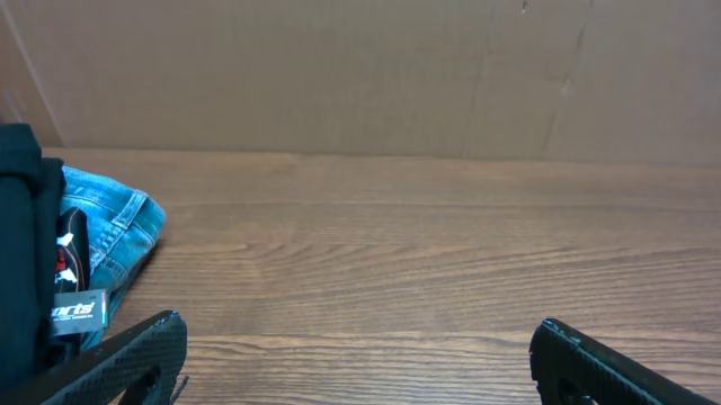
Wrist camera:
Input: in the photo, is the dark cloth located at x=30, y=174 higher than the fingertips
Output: yes
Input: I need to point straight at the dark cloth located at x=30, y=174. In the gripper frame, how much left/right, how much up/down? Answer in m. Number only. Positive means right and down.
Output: (-0.230, 0.021)
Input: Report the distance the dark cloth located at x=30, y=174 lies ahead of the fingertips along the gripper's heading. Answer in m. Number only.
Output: 0.164
